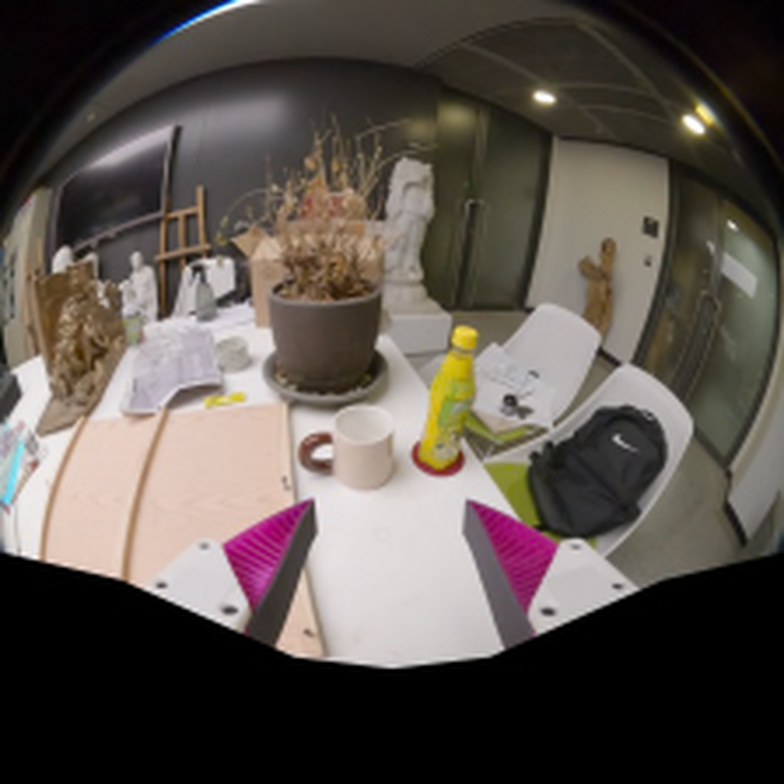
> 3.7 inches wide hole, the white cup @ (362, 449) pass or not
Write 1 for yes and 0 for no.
0
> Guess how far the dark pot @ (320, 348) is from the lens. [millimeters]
Maybe 528 millimeters.
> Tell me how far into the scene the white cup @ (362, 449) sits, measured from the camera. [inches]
Close to 15.4 inches.
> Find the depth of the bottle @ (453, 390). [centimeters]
Roughly 39.4 centimeters from the viewpoint.
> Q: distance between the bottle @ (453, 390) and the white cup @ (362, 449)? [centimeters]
roughly 14.1 centimeters
